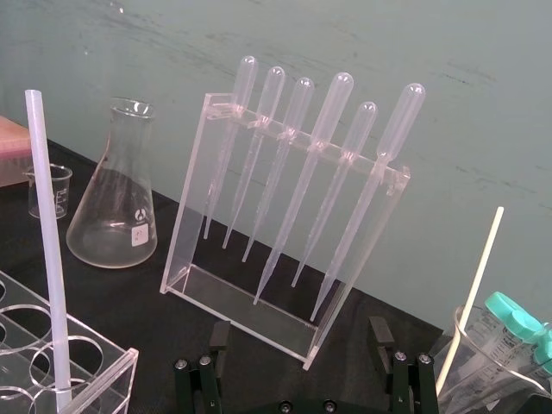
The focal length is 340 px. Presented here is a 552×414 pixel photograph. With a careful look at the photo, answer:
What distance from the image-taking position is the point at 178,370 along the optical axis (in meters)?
0.145

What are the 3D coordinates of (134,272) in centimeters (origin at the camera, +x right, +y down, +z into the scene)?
(-14.0, 5.9, 32.9)

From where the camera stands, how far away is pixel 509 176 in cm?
56.0

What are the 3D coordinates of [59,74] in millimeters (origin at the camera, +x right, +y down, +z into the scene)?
(-529, -333, 811)

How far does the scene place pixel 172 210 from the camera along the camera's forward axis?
457 millimetres

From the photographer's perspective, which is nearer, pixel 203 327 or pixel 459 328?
pixel 459 328

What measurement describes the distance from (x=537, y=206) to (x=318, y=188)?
0.370 metres

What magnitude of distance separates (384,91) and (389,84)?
0.048 feet

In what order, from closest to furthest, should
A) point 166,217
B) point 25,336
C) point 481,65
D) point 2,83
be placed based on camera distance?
point 25,336 < point 166,217 < point 481,65 < point 2,83

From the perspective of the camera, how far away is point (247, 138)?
0.701m

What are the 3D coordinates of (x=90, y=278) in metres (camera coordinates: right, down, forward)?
(-0.172, 0.060, 0.306)

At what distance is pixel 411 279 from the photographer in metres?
0.676

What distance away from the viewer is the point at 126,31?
71.4 cm

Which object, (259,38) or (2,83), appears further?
(2,83)

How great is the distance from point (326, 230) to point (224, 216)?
210 millimetres

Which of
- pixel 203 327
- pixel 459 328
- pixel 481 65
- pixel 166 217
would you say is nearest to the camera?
pixel 459 328

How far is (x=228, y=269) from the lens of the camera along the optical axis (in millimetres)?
381

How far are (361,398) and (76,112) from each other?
888mm

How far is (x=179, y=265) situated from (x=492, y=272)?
56.6cm

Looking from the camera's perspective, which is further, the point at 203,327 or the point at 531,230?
the point at 531,230

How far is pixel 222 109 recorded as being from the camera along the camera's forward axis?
25.4cm

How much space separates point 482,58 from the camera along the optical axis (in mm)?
522

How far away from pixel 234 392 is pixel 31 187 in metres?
0.291
